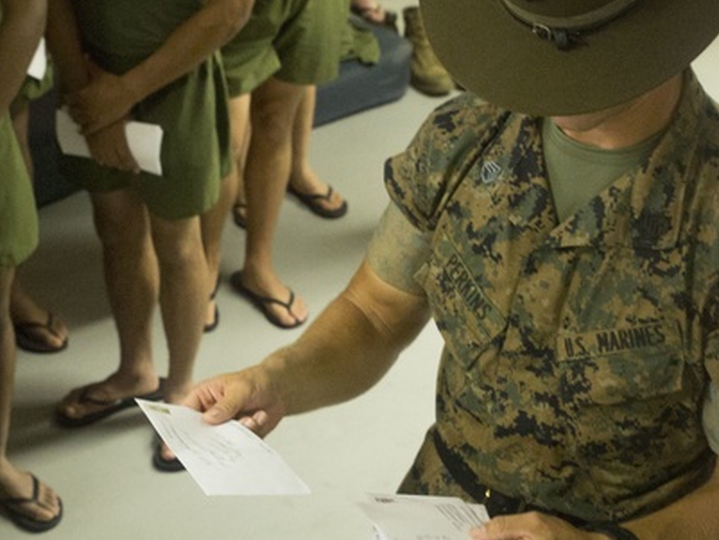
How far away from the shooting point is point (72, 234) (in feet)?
14.6

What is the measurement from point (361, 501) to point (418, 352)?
7.45 feet

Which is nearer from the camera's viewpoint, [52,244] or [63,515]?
[63,515]

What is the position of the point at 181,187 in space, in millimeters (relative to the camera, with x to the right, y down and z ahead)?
(-444, -205, 3347)

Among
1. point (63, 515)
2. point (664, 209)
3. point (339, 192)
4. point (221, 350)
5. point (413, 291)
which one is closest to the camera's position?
point (664, 209)

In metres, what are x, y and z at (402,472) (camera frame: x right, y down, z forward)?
(0.11, 0.53, 3.48)

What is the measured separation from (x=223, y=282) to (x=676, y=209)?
2.72 metres

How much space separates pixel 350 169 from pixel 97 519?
2053 mm

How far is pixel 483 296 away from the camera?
177 centimetres

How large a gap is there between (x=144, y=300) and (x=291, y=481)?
1.84 metres

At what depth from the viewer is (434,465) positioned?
6.38 feet

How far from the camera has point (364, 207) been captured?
4.71 m

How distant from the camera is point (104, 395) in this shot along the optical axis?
142 inches

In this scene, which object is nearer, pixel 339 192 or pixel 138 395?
pixel 138 395

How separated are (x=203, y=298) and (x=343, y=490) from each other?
0.62 meters

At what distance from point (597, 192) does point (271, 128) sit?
2.40 meters

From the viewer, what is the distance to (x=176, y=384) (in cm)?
355

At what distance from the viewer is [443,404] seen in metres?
1.92

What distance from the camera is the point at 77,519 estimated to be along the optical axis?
3233 millimetres

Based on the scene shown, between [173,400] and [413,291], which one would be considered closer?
[413,291]

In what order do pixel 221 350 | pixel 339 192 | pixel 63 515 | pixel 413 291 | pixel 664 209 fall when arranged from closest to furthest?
pixel 664 209, pixel 413 291, pixel 63 515, pixel 221 350, pixel 339 192

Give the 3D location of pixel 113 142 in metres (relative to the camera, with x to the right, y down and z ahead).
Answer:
(-0.60, -0.31, 3.27)

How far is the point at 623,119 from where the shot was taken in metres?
1.66
